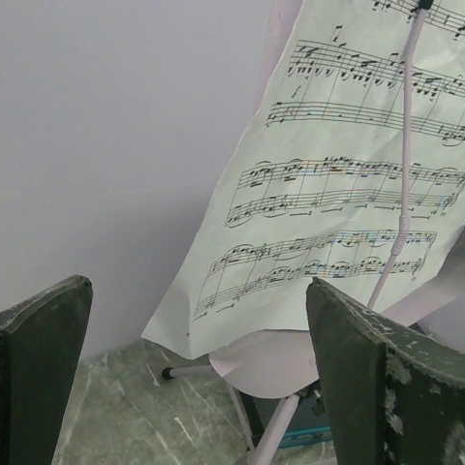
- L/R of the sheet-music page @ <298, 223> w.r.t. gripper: right
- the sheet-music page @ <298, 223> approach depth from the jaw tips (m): 0.047
